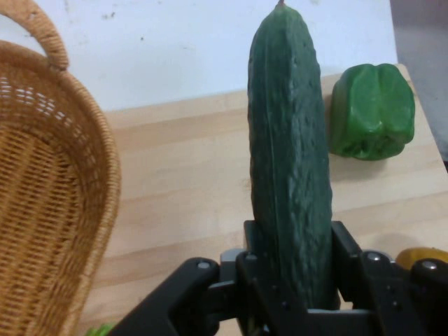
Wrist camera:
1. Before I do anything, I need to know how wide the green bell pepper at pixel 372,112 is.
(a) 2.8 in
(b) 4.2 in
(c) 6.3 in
(a) 2.8 in
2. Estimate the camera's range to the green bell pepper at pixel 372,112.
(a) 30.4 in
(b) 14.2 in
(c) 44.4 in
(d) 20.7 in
(b) 14.2 in
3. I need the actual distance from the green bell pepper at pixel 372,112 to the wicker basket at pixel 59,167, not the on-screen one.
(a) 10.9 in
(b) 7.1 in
(a) 10.9 in
